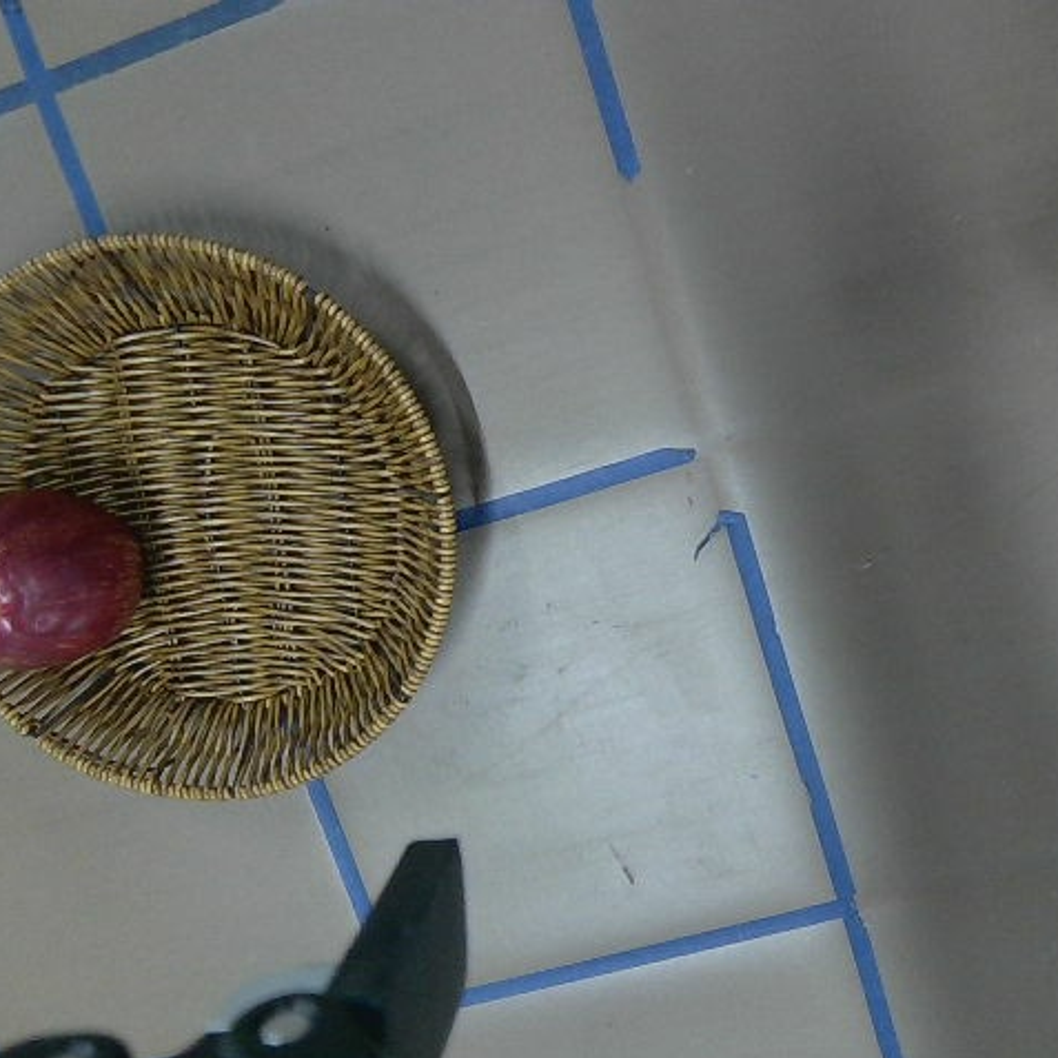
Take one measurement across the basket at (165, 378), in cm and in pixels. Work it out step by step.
Physical span ≈ 25.0 cm
Edge pixels: (206, 242), (206, 797)
Span in pixels = 797 - 242 = 555 px
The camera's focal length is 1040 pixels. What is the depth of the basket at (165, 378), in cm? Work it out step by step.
Depth = focal length · physical span / span in pixels = 1040 · 25.0 / 555 = 46.8 cm
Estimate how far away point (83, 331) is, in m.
0.462
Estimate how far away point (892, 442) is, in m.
0.463
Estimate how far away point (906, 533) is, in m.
0.471
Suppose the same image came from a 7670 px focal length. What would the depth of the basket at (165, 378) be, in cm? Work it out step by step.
Depth = focal length · physical span / span in pixels = 7670 · 25.0 / 555 = 345.5 cm
